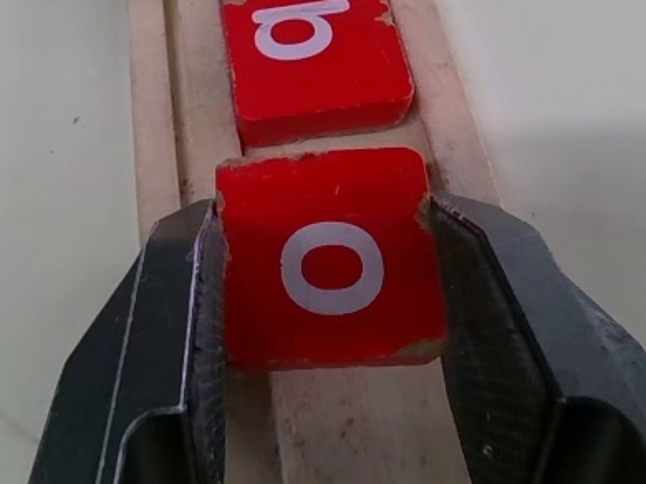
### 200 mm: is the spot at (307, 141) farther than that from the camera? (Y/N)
N

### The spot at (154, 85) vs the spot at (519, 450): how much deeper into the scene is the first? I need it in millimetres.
Depth difference is 49 mm.

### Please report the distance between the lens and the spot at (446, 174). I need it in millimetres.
It's about 109 mm away.

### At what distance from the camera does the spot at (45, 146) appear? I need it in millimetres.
Depth: 113 mm.

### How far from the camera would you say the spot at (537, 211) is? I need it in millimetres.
It's 113 mm away.

